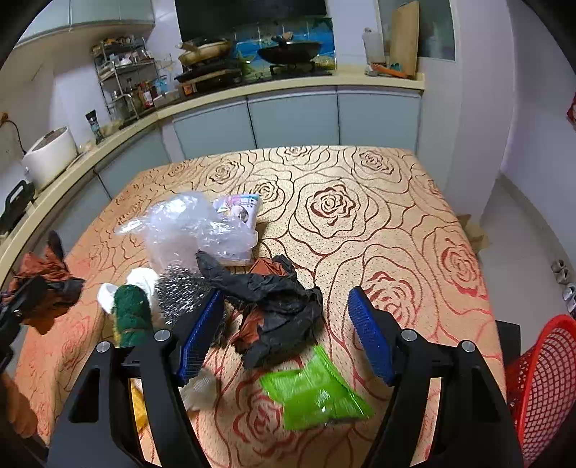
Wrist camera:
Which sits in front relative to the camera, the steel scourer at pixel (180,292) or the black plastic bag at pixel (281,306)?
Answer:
the black plastic bag
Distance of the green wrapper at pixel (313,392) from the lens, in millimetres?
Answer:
approx. 105 mm
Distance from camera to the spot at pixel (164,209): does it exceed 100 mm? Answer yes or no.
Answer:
yes
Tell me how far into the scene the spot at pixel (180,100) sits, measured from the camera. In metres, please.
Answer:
approx. 0.86 m
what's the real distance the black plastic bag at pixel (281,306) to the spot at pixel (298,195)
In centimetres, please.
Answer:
approx. 19 cm
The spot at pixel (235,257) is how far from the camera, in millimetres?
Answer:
approx. 193 mm
